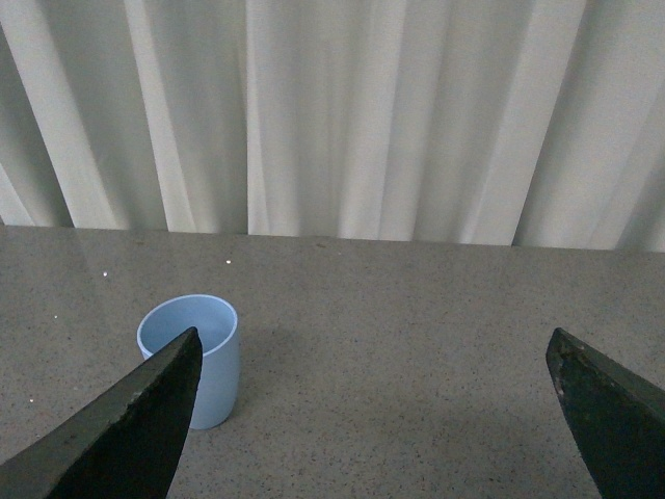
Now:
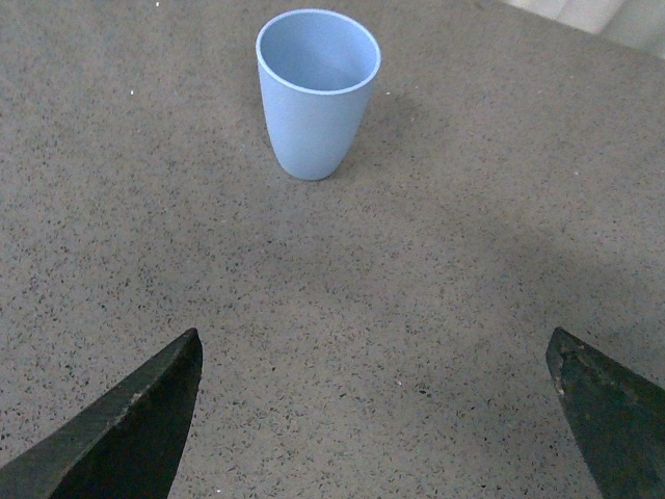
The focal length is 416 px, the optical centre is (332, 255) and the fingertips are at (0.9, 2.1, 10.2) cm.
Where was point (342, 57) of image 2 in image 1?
[213, 321]
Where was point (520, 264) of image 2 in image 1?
[412, 438]
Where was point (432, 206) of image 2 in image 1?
[324, 413]
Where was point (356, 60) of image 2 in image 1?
[223, 319]
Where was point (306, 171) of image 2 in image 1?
[205, 421]
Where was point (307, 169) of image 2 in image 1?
[205, 419]
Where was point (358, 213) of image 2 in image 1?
[261, 443]
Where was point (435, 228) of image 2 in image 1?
[332, 432]
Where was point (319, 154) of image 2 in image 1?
[213, 403]
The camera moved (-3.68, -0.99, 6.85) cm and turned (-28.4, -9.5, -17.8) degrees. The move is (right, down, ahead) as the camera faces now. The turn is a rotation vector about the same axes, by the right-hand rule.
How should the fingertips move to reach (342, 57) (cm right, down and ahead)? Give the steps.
Same point in image 1: (213, 321)
Lens distortion: small
Corrected for the turn = (213, 321) rotated by (28.4, 9.5, 17.8) degrees = (298, 82)
Shift in x = 298 - 342 = -44 px
Pixels from centre = 298 - 332 = -34 px
Depth = (focal length × move right - pixels from centre × move ahead) / shift = (416 × (-3.68) - (-34) × 6.85) / (-44) = (-1530.88 - (-232.9)) / (-44) = -1297.98 / (-44) = 29.5 cm
Right of the camera = (x - centre x) × depth / focal length = (342 - 332) × 29.5 / 416 = 0.7 cm
Down from the camera = (y - centre y) × depth / focal length = (57 - 255) × 29.5 / 416 = -14.0 cm
From the fingertips = (right, down, depth) - fingertips = (0.7, -14.0, 29.5) - (0.9, 2.1, 10.2) = (-0.2, -16.1, 19.3) cm
If I closed now, would that point be between the fingertips? no
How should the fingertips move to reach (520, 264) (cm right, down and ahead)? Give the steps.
Same point in image 1: (412, 438)
Lens distortion: small
Corrected for the turn = (412, 438) rotated by (28.4, 9.5, 17.8) degrees = (449, 251)
Shift in x = 449 - 520 = -71 px
Pixels from centre = 449 - 332 = 117 px
Depth = (focal length × move right - pixels from centre × move ahead) / shift = (416 × (-3.68) - 117 × 6.85) / (-71) = (-1530.88 - 801.45) / (-71) = -2332.33 / (-71) = 32.8 cm
Right of the camera = (x - centre x) × depth / focal length = (520 - 332) × 32.8 / 416 = 14.8 cm
Down from the camera = (y - centre y) × depth / focal length = (264 - 255) × 32.8 / 416 = 0.7 cm
From the fingertips = (right, down, depth) - fingertips = (14.8, 0.7, 32.8) - (0.9, 2.1, 10.2) = (13.9, -1.4, 22.6) cm
If I closed now, would that point be between the fingertips? no
